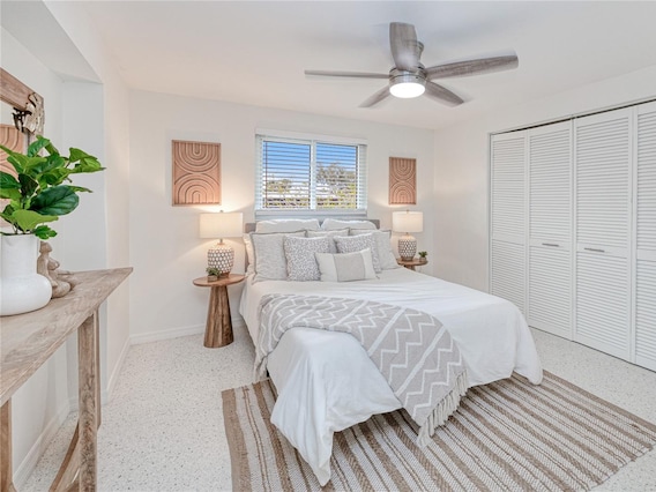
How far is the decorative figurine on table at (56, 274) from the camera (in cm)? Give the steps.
Edges: (40, 242), (68, 293)
Physical size ≈ 22.3 cm
Apparent size = √((68 − 40)² + (293 − 242)²) = 58 px
Focal length ≈ 360 px
Distance from the camera = focal length × physical size ÷ apparent size = 360 × 22.3 ÷ 58 = 138.4 cm
